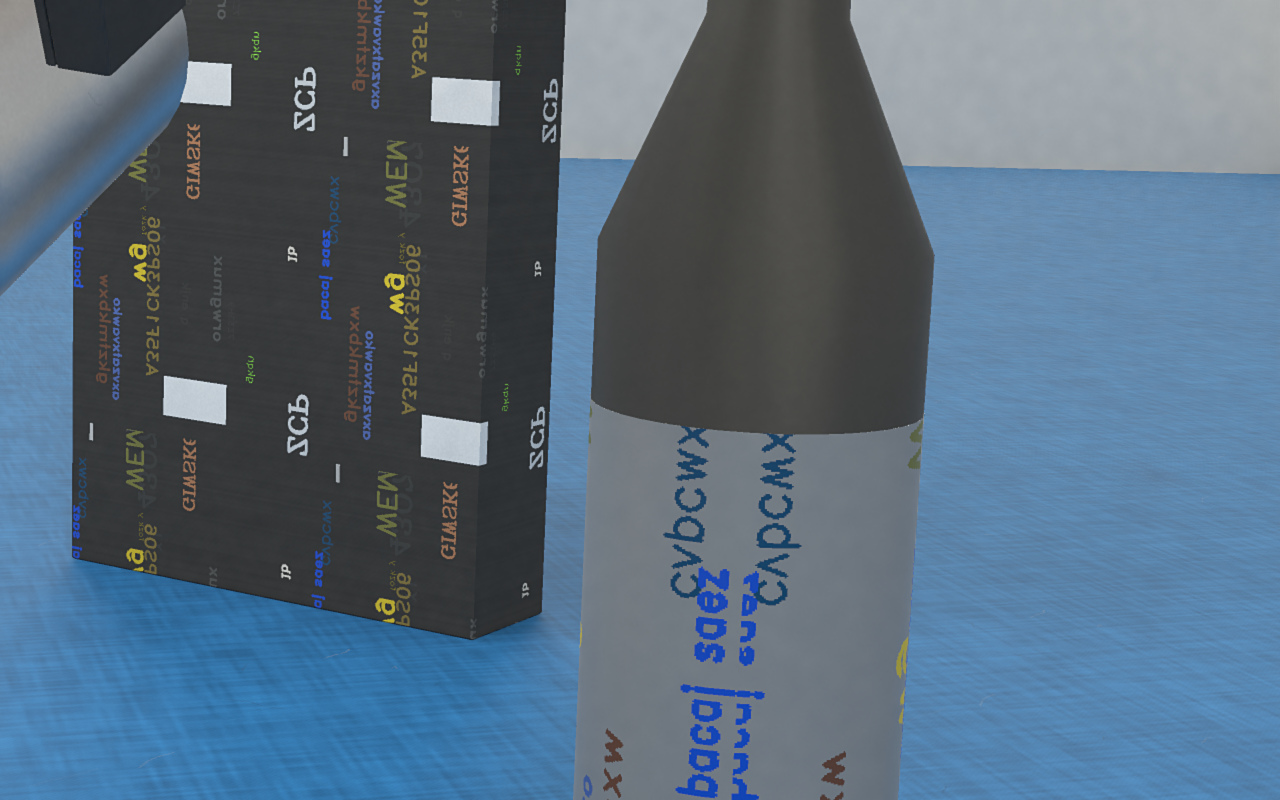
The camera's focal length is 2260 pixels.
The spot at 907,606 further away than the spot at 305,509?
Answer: No
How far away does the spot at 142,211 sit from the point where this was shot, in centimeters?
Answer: 90.8
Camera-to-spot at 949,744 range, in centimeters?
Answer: 75.8
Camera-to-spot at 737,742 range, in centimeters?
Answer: 49.0
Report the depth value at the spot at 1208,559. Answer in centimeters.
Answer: 104.8
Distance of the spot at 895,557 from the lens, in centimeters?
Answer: 50.0
